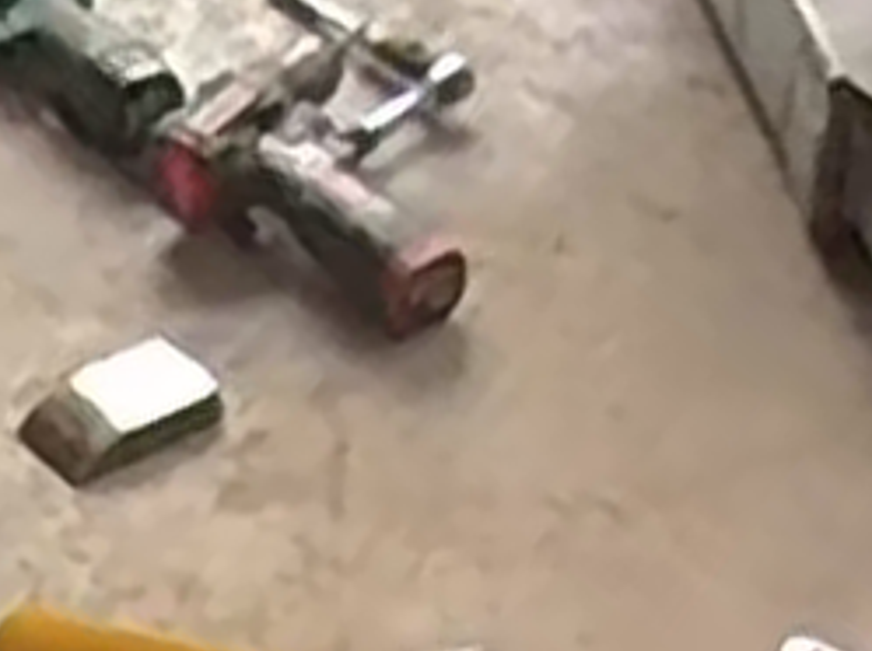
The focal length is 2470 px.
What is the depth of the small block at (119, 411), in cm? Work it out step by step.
Endpoints: (29, 450), (205, 365)
Real span ≈ 10.1 cm
Span in the image = sqrt((205 - 29)^2 + (450 - 365)^2) = 195 px
Distance from the camera = focal length * real span / span in the image = 2470 * 10.1 / 195 = 127.9 cm
